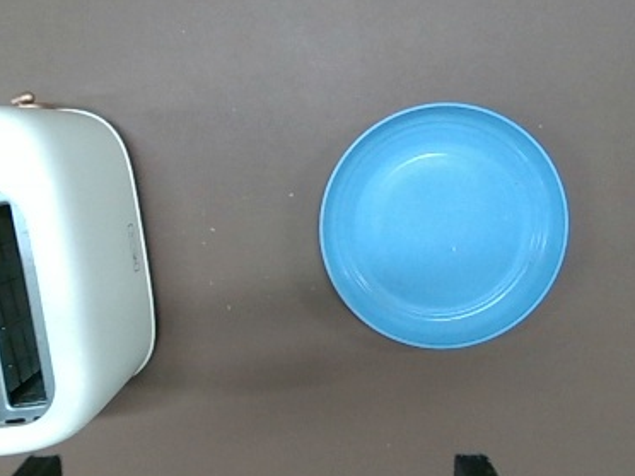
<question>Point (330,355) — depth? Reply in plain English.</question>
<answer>Around 57.2 centimetres.</answer>
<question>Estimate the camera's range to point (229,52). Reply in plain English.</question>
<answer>Roughly 53.6 centimetres from the viewpoint.</answer>
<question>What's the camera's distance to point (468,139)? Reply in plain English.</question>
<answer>It's roughly 53.4 centimetres from the lens.</answer>
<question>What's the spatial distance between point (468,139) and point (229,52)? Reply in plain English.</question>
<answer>roughly 20.7 centimetres</answer>
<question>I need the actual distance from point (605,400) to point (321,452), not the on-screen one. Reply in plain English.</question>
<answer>Estimated: 24.8 centimetres.</answer>
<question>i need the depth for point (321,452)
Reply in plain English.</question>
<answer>That's 58.5 centimetres.</answer>
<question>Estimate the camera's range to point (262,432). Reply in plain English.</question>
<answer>58.2 centimetres or so.</answer>
